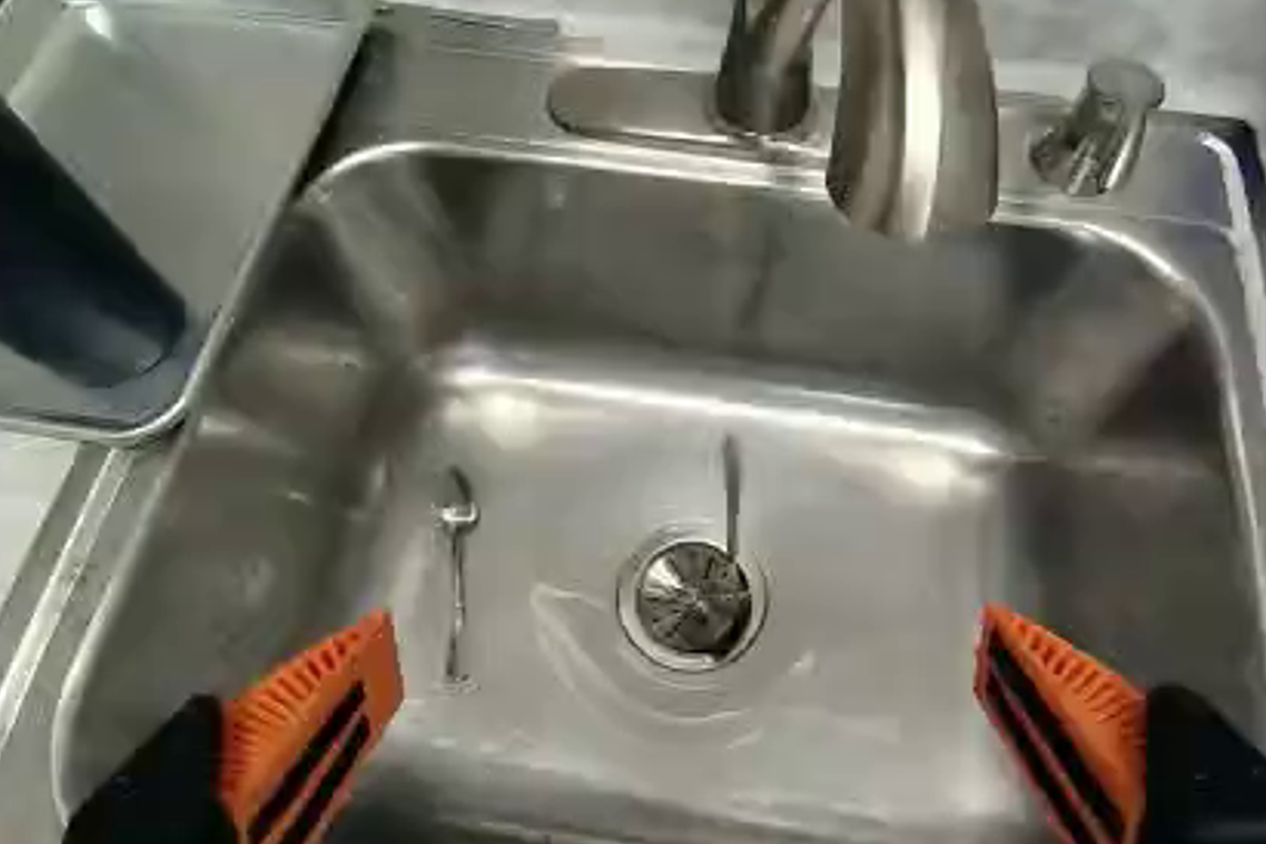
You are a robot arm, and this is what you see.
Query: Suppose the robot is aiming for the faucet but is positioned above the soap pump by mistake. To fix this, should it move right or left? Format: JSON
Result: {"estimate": "left"}
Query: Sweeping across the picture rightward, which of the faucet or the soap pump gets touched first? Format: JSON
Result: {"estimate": "the faucet"}
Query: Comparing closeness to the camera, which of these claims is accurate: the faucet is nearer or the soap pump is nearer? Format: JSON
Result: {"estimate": "the faucet is nearer"}
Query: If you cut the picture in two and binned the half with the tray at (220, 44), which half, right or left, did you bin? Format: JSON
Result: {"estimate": "left"}
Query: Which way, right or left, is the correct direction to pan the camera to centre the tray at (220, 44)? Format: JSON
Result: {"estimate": "left"}
